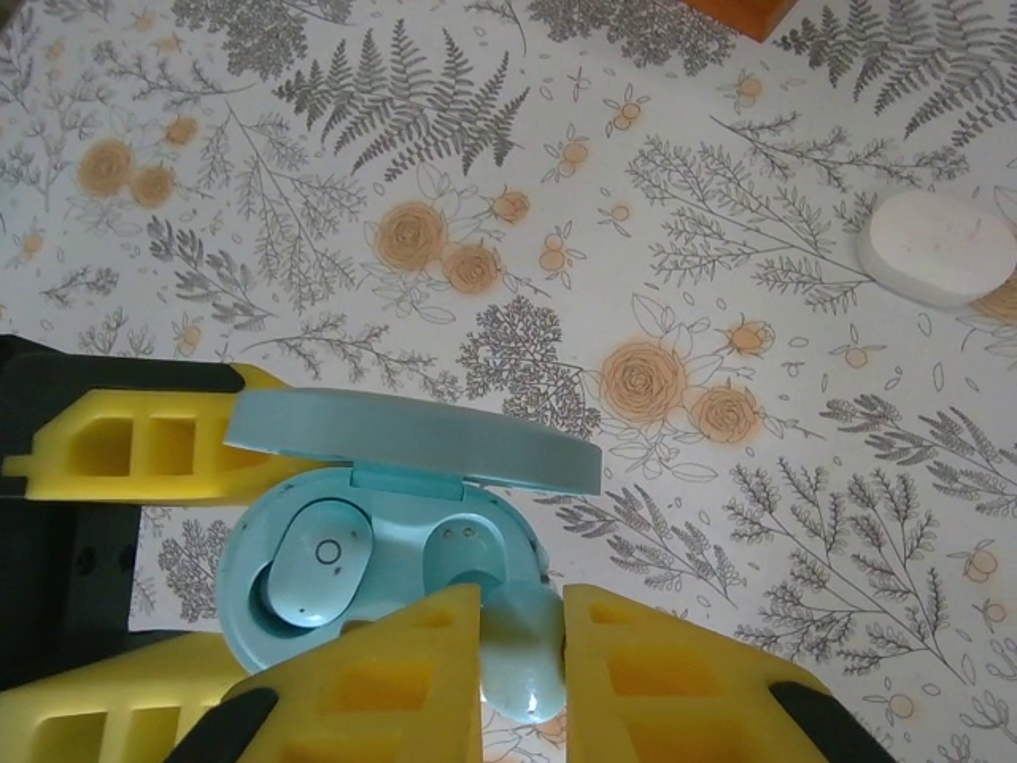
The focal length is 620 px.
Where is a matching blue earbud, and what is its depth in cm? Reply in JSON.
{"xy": [522, 636], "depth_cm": 8.7}
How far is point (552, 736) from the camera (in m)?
0.278
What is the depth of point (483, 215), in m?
0.334
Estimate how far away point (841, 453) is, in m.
0.278
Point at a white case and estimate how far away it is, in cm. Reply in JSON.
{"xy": [938, 250], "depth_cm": 26.2}
